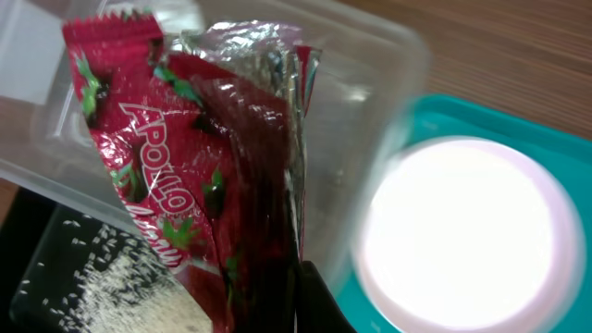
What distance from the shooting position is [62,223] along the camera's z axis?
0.312 metres

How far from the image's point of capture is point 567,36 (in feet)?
0.904

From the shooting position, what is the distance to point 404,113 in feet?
0.931

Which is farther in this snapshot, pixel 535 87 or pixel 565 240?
pixel 535 87

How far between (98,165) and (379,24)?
31.5cm

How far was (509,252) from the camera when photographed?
273 millimetres

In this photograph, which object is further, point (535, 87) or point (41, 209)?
point (41, 209)

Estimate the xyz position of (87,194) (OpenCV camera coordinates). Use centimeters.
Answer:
(-21.5, 2.8, 30.6)

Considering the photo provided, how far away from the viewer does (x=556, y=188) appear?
0.822 feet

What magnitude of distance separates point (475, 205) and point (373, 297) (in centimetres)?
12.6

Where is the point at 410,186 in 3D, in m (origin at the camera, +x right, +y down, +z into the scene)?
(0.104, 0.017, 0.276)

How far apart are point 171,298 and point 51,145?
0.658ft

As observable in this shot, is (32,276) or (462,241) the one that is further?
(32,276)

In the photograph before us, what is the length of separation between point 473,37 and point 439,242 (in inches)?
7.74

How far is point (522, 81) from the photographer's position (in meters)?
0.278

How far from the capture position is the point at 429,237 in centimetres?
27.9

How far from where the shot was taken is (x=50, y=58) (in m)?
0.273
